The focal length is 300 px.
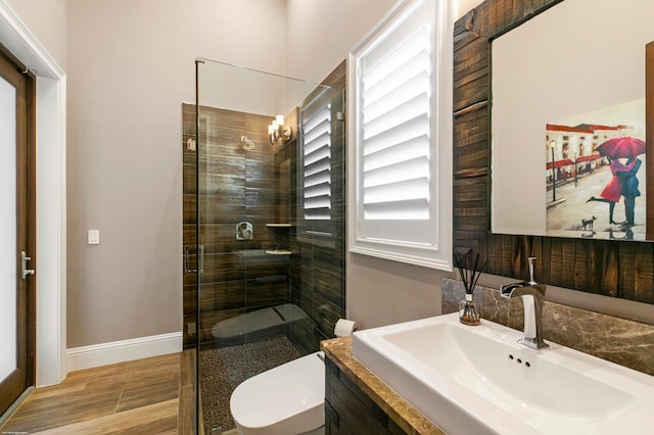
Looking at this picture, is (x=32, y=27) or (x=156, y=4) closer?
(x=32, y=27)

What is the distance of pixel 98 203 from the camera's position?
8.52 feet

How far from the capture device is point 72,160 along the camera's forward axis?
8.23 feet

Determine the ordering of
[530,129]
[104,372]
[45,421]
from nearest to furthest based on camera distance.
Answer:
[530,129]
[45,421]
[104,372]

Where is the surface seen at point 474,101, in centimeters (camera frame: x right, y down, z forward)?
(55, -43, 114)

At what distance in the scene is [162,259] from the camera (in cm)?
281

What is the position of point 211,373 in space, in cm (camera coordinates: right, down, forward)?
(-84, 112, 220)

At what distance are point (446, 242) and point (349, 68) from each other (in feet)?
4.30

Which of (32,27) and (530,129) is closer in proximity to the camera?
(530,129)

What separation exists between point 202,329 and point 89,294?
115 cm

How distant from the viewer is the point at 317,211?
2.26 meters

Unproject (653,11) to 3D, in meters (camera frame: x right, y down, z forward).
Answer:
(0.77, -0.48, 0.72)

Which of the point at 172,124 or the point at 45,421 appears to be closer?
the point at 45,421

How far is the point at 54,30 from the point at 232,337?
2631mm

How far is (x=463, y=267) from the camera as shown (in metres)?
1.16

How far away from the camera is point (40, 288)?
2.24 m

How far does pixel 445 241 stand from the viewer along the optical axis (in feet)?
4.12

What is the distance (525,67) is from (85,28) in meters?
3.27

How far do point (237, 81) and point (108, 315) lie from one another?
7.41 feet

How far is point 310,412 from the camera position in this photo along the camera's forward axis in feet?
4.33

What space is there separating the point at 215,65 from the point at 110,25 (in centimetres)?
131

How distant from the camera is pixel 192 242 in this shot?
285 cm

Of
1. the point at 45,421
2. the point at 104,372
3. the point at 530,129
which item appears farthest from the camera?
the point at 104,372
